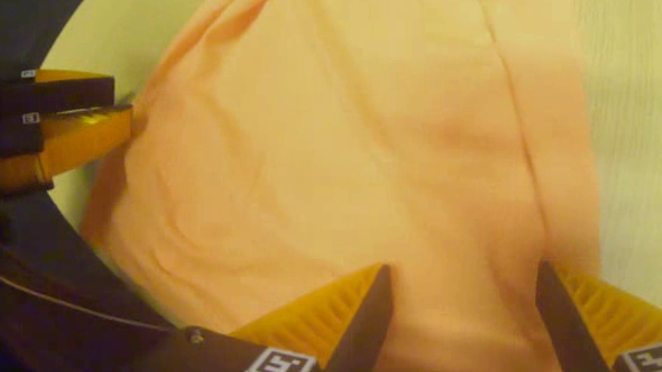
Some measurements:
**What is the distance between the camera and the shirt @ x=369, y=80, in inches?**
6.7 inches

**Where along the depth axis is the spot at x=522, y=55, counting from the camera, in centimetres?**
14.1 centimetres

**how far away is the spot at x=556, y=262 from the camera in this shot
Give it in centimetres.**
12.2 centimetres

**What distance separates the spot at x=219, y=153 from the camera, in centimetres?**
20.3 centimetres

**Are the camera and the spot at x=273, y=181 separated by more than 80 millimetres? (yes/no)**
yes

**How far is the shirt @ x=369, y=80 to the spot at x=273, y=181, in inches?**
2.9 inches

